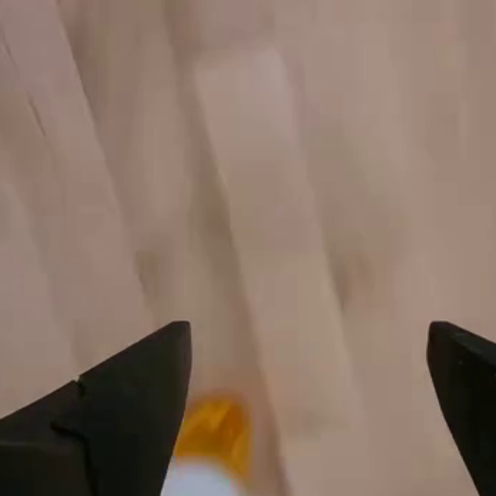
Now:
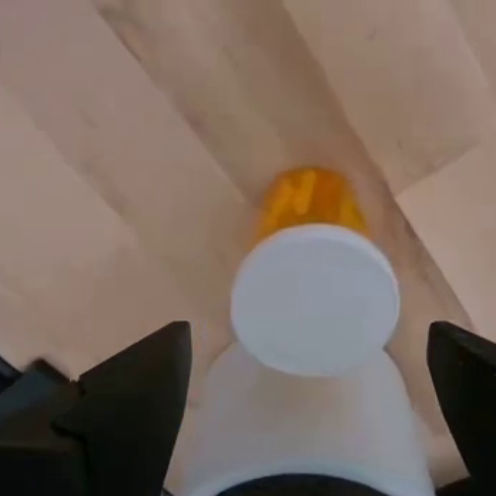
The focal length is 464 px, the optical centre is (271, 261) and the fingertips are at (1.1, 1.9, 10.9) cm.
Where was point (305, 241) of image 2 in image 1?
[198, 476]
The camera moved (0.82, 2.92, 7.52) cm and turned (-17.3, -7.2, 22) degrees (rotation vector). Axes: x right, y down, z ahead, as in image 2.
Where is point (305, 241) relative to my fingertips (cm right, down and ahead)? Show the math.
In image 1: (198, 476)
Lens distortion: small
With the camera's turn undone = (198, 476) rotated by (17.3, 7.2, -22) degrees = (312, 325)
Shift in y = 325 − 241 = 84 px
Pixels from centre = 325 − 261 = 64 px
Depth = (focal length × move down − pixels from centre × move ahead) / shift = (464 × 2.92 − 64 × 7.52) / 84 = (1354.88 − 481.28) / 84 = 873.6 / 84 = 10.4 cm
Right of the camera = (x − centre x) × depth / focal length = (305 − 271) × 10.4 / 464 = 0.8 cm
Down from the camera = (y − centre y) × depth / focal length = (241 − 261) × 10.4 / 464 = -0.4 cm
Offset = (right, down, depth) − fingertips = (0.8, -0.4, 10.4) − (1.1, 1.9, 10.9) = (-0.3, -2.3, -0.5) cm
Would the fingertips close on that exact spot? no
